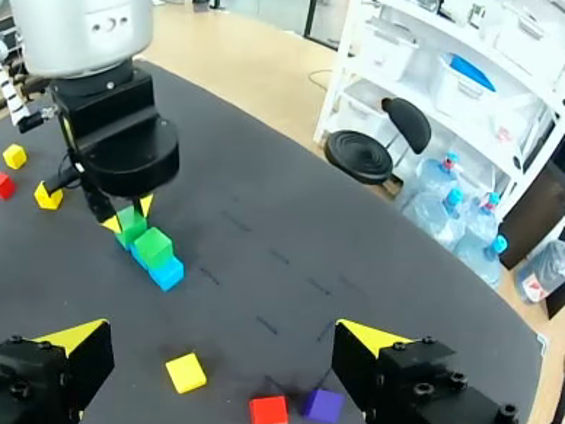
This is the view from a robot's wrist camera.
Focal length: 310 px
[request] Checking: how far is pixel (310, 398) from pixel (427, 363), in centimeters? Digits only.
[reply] 25.6
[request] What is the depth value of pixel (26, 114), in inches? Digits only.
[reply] 5.9
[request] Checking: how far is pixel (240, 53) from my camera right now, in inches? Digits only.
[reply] 102.3
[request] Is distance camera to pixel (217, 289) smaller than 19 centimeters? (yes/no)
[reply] No.
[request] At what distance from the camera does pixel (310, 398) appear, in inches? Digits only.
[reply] 10.8
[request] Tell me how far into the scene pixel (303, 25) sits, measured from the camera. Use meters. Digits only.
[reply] 3.158
